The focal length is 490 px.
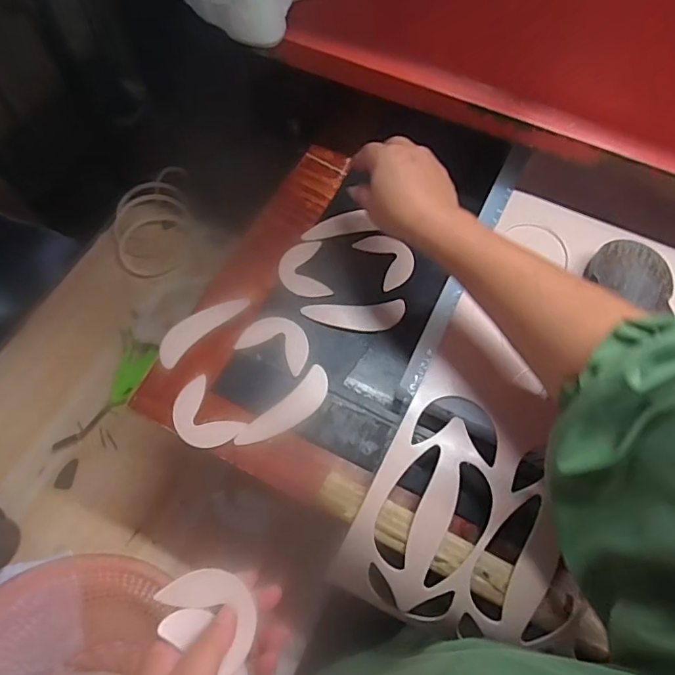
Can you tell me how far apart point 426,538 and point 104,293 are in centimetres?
67.1

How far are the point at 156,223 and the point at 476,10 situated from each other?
63.7 cm

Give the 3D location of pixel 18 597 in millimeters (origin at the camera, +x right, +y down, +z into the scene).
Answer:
(-353, 288, 543)

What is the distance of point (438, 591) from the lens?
1.281 feet

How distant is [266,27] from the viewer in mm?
338

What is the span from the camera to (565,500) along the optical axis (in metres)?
0.32

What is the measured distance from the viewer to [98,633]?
0.59m

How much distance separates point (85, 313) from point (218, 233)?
26.9cm

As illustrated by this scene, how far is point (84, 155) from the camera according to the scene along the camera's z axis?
4.208 ft

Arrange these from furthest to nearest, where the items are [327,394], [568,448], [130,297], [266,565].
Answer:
[130,297]
[266,565]
[327,394]
[568,448]

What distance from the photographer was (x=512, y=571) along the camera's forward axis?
38.0cm

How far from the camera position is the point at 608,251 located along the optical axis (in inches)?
18.44

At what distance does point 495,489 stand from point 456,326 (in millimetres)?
146

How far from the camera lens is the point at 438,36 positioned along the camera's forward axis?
500mm

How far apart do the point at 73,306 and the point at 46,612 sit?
458 millimetres

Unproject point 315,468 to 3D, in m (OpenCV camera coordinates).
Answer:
(-0.020, 0.116, 0.436)

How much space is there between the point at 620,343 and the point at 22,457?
74.8cm

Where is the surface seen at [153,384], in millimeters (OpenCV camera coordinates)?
(-175, 45, 468)

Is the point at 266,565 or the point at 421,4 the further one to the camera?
the point at 266,565

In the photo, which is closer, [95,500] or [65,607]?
[65,607]

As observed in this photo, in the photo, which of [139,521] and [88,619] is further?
[139,521]

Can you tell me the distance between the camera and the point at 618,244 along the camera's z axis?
1.546ft

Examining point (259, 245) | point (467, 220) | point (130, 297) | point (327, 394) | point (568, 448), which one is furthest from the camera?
point (130, 297)
